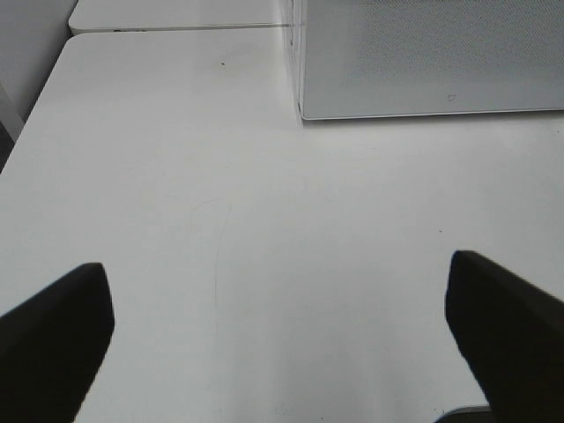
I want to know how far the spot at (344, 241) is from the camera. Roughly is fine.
427 mm
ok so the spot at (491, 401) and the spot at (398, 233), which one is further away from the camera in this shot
The spot at (398, 233)
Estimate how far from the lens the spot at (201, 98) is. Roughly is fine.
578 mm
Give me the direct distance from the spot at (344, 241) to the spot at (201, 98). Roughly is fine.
285 mm
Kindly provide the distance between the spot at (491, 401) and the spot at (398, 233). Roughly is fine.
335 mm
